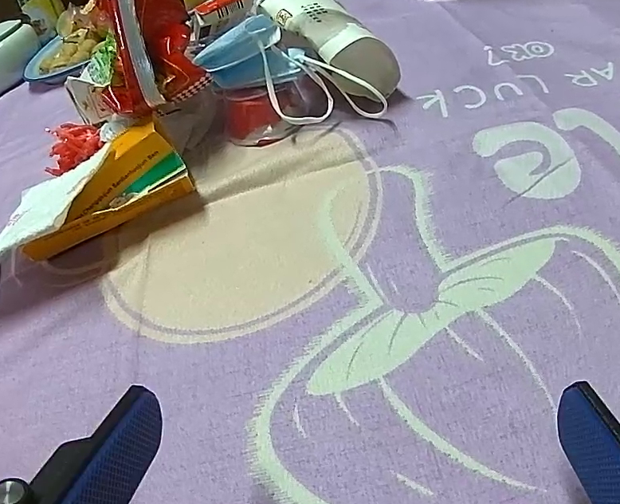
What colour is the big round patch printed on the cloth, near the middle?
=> Cream or beige
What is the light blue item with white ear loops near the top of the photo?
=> A disposable face mask
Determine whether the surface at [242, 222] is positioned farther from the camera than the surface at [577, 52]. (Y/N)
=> N
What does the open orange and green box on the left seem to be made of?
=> It seems to be made of thin cardboard.
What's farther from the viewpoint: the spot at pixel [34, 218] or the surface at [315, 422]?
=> The spot at pixel [34, 218]
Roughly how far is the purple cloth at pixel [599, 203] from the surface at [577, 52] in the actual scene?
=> 7 inches
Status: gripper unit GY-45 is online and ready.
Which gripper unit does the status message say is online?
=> The status message says gripper unit GY-45 is online.
